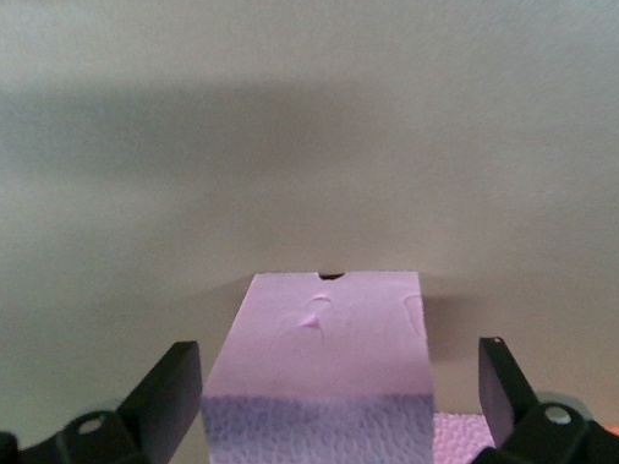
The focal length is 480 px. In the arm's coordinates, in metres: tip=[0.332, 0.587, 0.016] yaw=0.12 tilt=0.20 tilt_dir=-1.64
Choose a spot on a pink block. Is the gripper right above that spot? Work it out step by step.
Pink block: at (321, 349)
Spot straight below the gripper: (341, 345)
Error right in the image ≈ -0.003 m
Error up in the image ≈ 0.018 m
Image right, in the arm's axes = (cos(yaw), sin(yaw)) = (cos(0.12), sin(0.12)) = (0.993, 0.120)
Image up, in the arm's axes = (-sin(yaw), cos(yaw)) = (-0.120, 0.993)
Move = error right × image right + error up × image up = -0.003 × (0.993, 0.120) + 0.018 × (-0.120, 0.993) = (-0.005, 0.018) m
Goal = tip + move = (0.332, 0.587) + (-0.005, 0.018) = (0.327, 0.605) m
Length of the move = √((-0.005)² + 0.018²) = 0.019 m
Lined up (within 0.02 m)? 0.019 < 0.02, so yes
